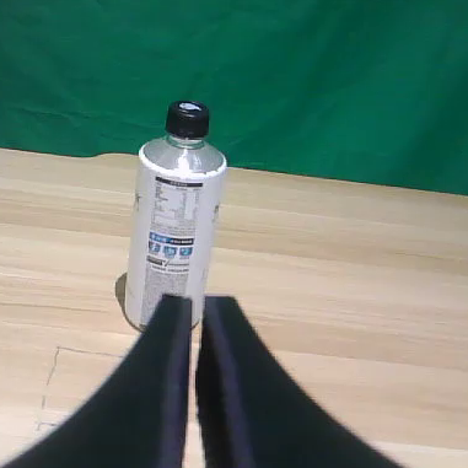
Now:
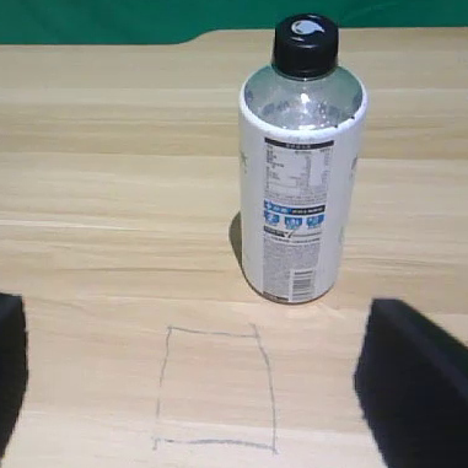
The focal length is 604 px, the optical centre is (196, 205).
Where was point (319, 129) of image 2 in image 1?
[194, 173]
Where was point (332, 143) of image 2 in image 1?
[201, 185]
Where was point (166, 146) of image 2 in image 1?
[66, 224]
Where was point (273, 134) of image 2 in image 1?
[162, 173]
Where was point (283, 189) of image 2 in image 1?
[165, 220]
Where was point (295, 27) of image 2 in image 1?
[182, 105]
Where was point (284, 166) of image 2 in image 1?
[167, 200]
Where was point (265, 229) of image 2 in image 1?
[148, 258]
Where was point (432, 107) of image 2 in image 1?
[277, 221]
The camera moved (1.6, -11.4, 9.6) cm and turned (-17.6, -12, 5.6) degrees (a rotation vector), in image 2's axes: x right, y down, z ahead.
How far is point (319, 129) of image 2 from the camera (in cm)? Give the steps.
Same point in image 1: (194, 173)
Lens distortion: small
With the camera's turn undone = (194, 173) rotated by (17.6, 12, -5.6) degrees = (314, -32)
Parallax in y = -32 − 129 = -161 px
Pixels from centre = -32 − 205 = -237 px
Depth = (focal length × move down − pixels from centre × move ahead) / parallax = (604 × (-11.4) − (-237) × 9.6) / (-161) = (-6885.6 − (-2275.2)) / (-161) = -4610.4 / (-161) = 28.6 cm
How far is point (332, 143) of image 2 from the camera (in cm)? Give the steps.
Same point in image 1: (201, 185)
Lens distortion: small
With the camera's turn undone = (201, 185) rotated by (17.6, 12, -5.6) degrees = (323, -19)
Parallax in y = -19 − 143 = -162 px
Pixels from centre = -19 − 205 = -224 px
Depth = (focal length × move down − pixels from centre × move ahead) / parallax = (604 × (-11.4) − (-224) × 9.6) / (-162) = (-6885.6 − (-2150.4)) / (-162) = -4735.2 / (-162) = 29.2 cm
